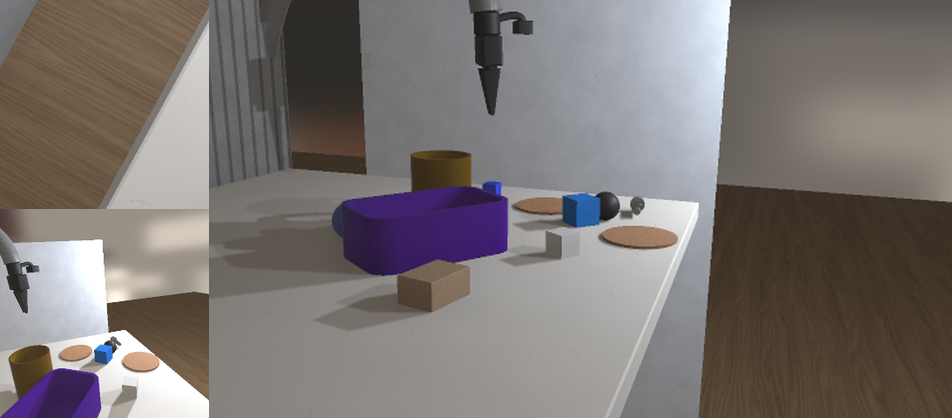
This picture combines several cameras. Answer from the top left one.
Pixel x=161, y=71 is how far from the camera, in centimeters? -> Its depth is about 111.6 cm.
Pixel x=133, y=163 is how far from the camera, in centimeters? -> Its depth is about 26.7 cm.
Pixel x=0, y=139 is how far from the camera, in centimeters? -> Its depth is about 103.5 cm.
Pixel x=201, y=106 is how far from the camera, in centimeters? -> Its depth is about 27.7 cm.
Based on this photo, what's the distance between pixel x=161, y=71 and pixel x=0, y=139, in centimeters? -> Looks like 53.0 cm.
